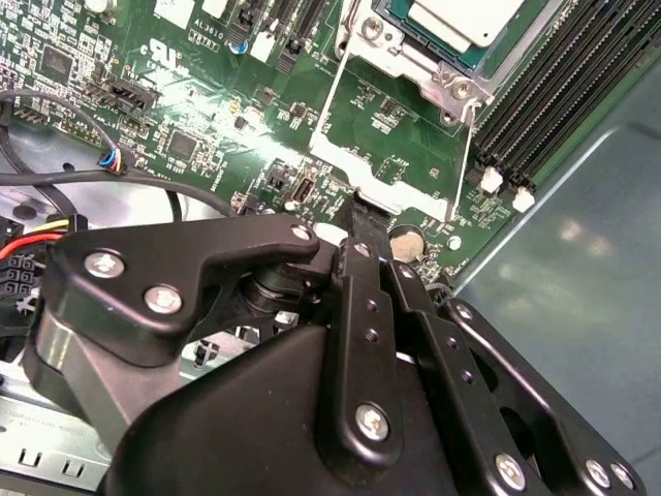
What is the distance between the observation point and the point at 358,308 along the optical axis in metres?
0.09

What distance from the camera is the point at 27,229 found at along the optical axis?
216 mm

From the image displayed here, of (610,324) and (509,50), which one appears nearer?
(610,324)

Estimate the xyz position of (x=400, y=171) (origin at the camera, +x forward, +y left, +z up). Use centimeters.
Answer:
(20.1, -3.5, 3.7)

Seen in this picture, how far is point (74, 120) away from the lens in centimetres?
18.4

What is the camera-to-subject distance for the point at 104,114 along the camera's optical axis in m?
0.18

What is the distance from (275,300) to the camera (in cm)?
11.4

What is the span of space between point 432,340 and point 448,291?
143mm

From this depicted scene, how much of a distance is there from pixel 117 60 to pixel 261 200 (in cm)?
8.7

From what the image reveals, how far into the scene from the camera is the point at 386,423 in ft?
0.21

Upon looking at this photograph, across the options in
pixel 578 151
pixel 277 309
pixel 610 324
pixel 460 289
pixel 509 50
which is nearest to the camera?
pixel 277 309

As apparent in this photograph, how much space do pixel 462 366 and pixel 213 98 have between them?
0.15m

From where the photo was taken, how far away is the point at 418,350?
96 millimetres

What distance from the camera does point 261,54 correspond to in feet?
0.51

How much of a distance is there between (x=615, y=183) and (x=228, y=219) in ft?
0.53

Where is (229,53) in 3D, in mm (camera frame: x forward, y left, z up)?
(170, 42, 81)

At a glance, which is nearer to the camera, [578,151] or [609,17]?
[609,17]

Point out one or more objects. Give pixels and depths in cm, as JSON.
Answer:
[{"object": "cpu", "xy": [460, 19], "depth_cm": 15.8}]
